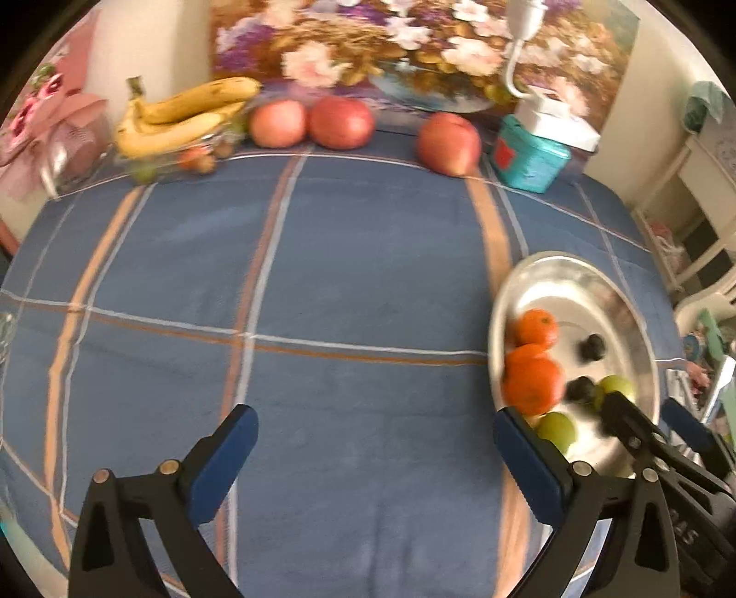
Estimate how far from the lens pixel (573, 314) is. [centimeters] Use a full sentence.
The range from the camera to pixel (573, 314) is 23.1 centimeters.
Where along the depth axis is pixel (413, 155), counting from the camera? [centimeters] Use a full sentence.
Pixel (413, 155) lies at roughly 29.8 centimeters from the camera.
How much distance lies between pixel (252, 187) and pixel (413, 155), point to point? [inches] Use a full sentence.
A string stretched from pixel (252, 187) to pixel (413, 155) would measure 7.5 inches.
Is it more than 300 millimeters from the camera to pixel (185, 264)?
No.
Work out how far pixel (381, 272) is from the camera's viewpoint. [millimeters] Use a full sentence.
From where the picture was taken, pixel (381, 272) is about 221 millimeters away.
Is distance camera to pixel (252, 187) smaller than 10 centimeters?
No.
